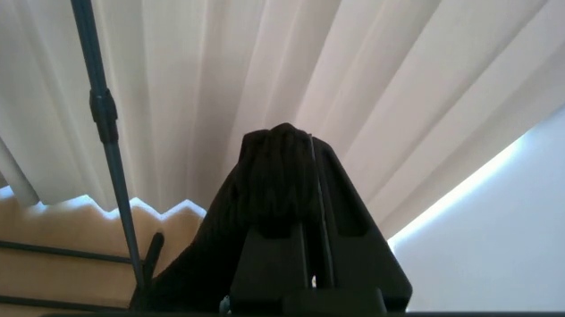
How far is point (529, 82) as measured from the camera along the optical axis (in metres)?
0.71

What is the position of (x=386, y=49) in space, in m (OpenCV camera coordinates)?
(0.235, -0.246, 0.655)

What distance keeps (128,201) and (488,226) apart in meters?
1.00

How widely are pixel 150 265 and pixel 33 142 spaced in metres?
0.55

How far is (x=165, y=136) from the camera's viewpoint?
870mm

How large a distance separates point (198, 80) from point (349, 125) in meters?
0.44

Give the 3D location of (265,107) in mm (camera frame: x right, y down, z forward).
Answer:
(-48, -141, 809)

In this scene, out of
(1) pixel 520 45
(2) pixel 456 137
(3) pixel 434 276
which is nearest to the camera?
(1) pixel 520 45

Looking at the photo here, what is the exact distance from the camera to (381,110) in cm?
78.8

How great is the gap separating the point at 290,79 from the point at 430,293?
0.92 m

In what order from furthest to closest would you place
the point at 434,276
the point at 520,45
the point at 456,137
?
the point at 434,276 → the point at 456,137 → the point at 520,45

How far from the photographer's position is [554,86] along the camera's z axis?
27.62 inches

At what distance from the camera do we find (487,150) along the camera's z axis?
0.88m

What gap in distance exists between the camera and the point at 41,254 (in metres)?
1.00

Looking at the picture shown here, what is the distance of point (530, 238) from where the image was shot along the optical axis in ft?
2.49

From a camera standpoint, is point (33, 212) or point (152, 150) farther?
point (33, 212)

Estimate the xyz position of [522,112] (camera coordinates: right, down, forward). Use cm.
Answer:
(63.7, -12.3, 76.8)

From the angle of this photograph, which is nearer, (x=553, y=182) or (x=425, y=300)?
(x=553, y=182)

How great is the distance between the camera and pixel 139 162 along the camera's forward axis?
3.278 feet

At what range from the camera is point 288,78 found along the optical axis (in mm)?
728

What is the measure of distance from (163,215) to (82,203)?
1.037 ft

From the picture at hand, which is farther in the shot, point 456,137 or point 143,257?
point 143,257

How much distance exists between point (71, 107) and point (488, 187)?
123.9cm
